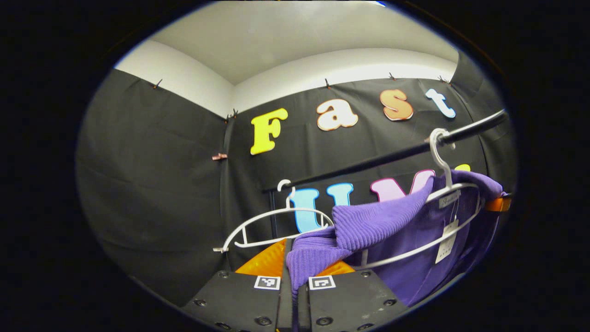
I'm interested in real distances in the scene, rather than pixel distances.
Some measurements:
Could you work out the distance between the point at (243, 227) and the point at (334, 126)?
approximately 71.5 cm
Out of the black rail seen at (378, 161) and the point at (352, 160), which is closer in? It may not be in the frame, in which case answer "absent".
the black rail seen at (378, 161)
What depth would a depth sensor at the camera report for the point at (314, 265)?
approximately 8.1 cm
